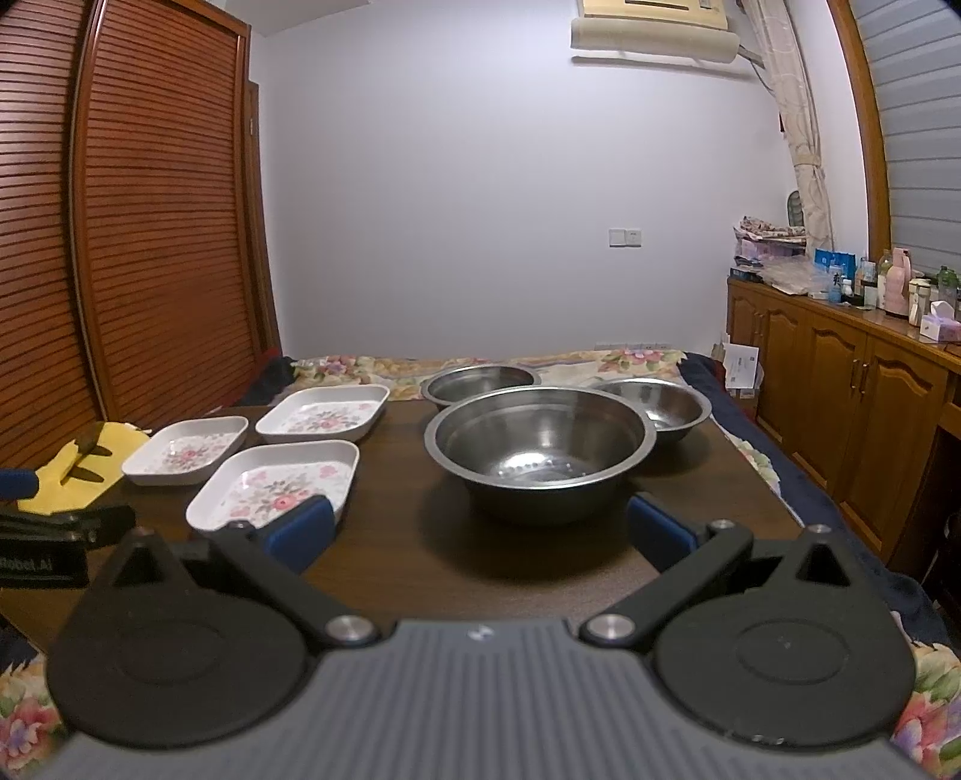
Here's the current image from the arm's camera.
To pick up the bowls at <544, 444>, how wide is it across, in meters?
0.140 meters.
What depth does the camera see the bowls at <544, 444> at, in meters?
0.385 meters.
